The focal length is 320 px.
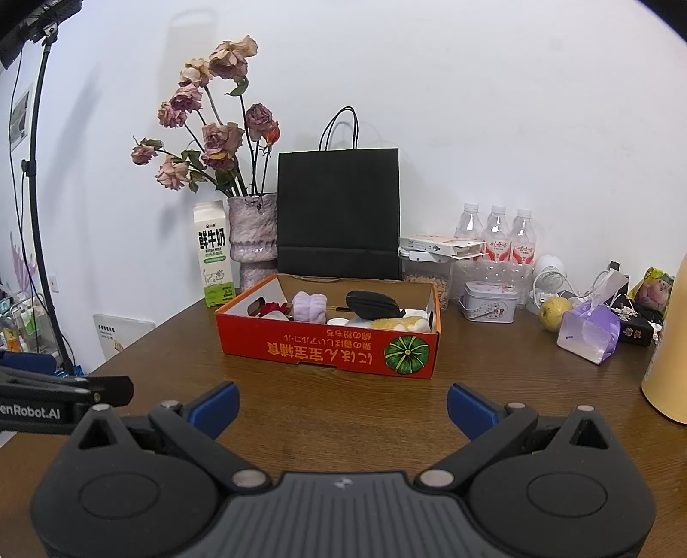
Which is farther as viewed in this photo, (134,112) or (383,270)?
(134,112)

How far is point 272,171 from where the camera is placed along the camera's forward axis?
2.350 ft

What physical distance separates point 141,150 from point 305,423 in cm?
68.7

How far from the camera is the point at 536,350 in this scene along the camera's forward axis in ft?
1.566

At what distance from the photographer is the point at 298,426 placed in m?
0.338

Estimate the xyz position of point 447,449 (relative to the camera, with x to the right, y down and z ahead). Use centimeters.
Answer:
(10.6, 14.5, 29.9)

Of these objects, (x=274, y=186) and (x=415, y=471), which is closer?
(x=415, y=471)

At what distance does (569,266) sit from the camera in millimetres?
637

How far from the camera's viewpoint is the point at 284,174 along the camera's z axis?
0.609 m

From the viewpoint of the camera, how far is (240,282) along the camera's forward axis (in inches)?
28.83

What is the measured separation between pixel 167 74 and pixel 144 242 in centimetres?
55.3

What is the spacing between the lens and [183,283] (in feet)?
2.930

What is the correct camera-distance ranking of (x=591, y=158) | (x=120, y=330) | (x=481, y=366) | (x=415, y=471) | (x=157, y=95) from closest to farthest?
(x=415, y=471) → (x=481, y=366) → (x=591, y=158) → (x=157, y=95) → (x=120, y=330)

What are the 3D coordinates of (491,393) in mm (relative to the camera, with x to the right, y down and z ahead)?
(194, 112, 382)

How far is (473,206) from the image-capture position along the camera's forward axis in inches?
24.40

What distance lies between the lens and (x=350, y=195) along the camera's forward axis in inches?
23.40

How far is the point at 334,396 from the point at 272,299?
11.86 inches

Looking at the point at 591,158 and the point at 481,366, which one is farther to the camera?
the point at 591,158

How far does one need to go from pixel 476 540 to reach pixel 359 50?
831 millimetres

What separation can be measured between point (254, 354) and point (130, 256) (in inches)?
30.92

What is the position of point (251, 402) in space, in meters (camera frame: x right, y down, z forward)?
(-0.118, 0.117, 0.376)

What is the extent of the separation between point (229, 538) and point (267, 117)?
2.040ft

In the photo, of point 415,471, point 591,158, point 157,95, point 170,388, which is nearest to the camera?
point 415,471
